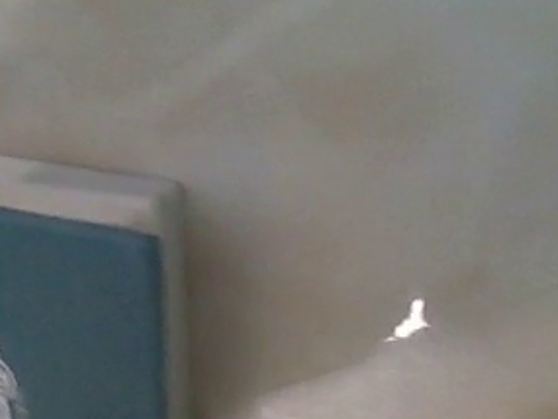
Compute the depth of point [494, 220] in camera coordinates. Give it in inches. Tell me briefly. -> That's 2.7 inches.
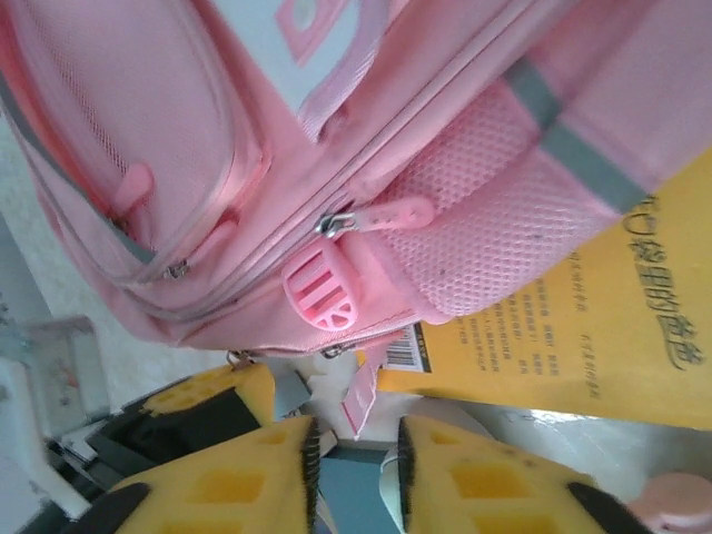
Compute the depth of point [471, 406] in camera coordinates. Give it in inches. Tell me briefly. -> That's 9.9 inches.
